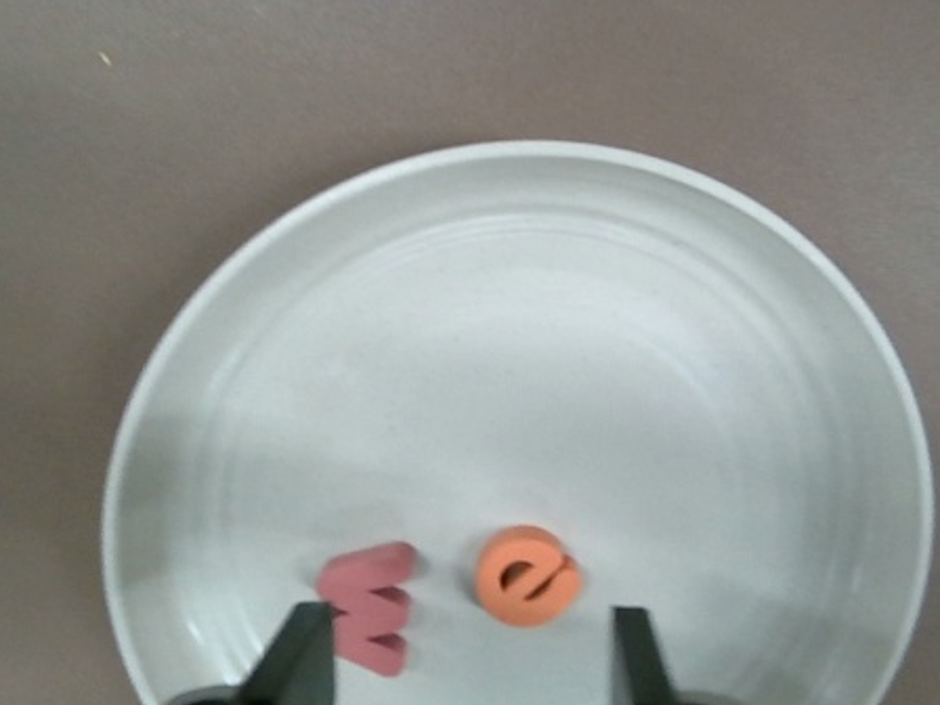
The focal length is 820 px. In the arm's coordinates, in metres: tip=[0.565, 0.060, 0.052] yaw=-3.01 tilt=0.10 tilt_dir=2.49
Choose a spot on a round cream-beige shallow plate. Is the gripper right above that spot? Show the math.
Round cream-beige shallow plate: at (693, 267)
Going straight down, the gripper lands at: (473, 547)
Error right in the image ≈ 0.054 m
Error up in the image ≈ 0.073 m
Image right, in the arm's axes = (cos(yaw), sin(yaw)) = (cos(-3.01), sin(-3.01)) = (-0.991, -0.131)
Image up, in the arm's axes = (-sin(yaw), cos(yaw)) = (0.131, -0.991)
Move = error right · image right + error up · image up = 0.054 · (-0.991, -0.131) + 0.073 · (0.131, -0.991) = (-0.044, -0.079) m
Goal = tip + move = (0.565, 0.060) + (-0.044, -0.079) = (0.521, -0.019) m
Length of the move = √((-0.044)² + (-0.079)²) = 0.090 m
Lined up (within 0.02 m)? 0.090 ≥ 0.02, so no
